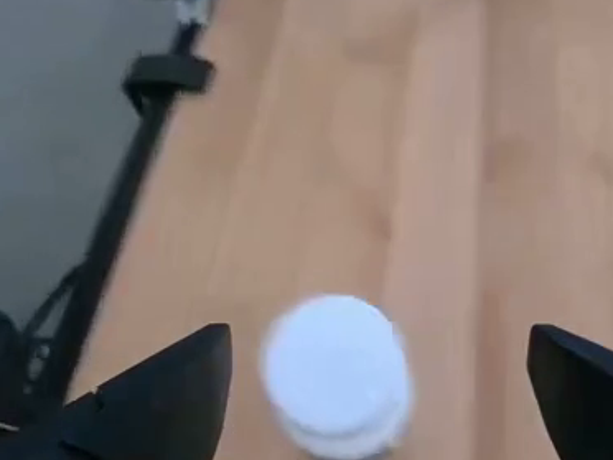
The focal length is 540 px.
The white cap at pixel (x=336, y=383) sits 6 in from the camera.
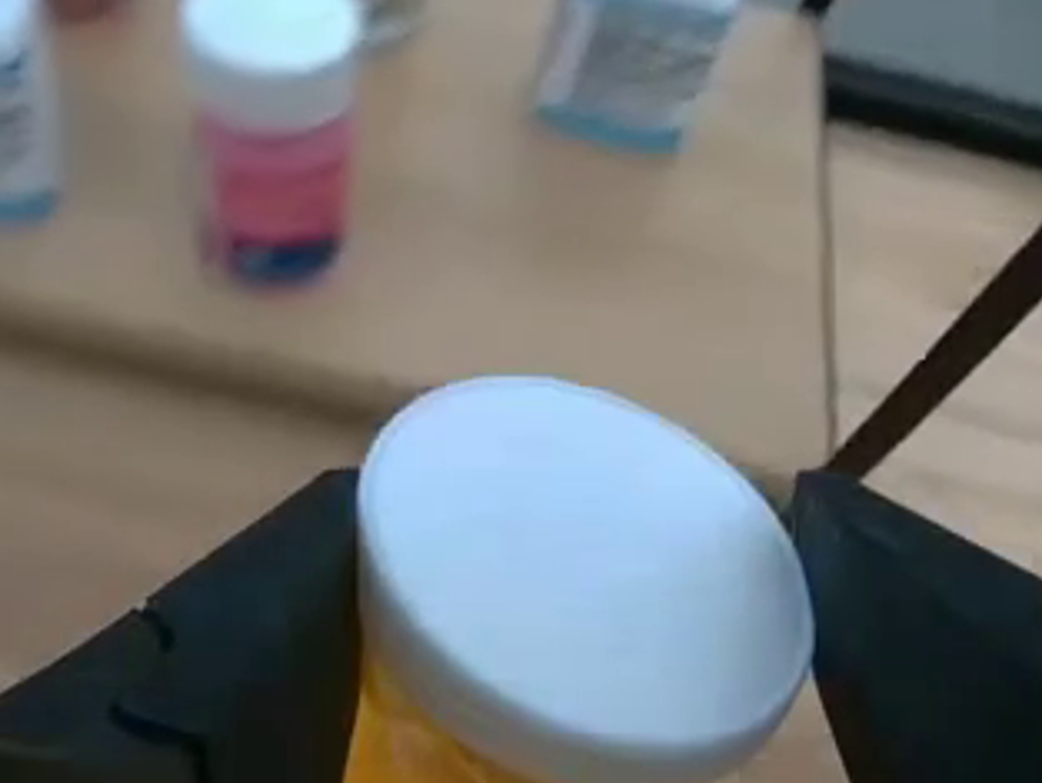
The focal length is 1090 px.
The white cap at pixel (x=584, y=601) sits 4 in from the camera.
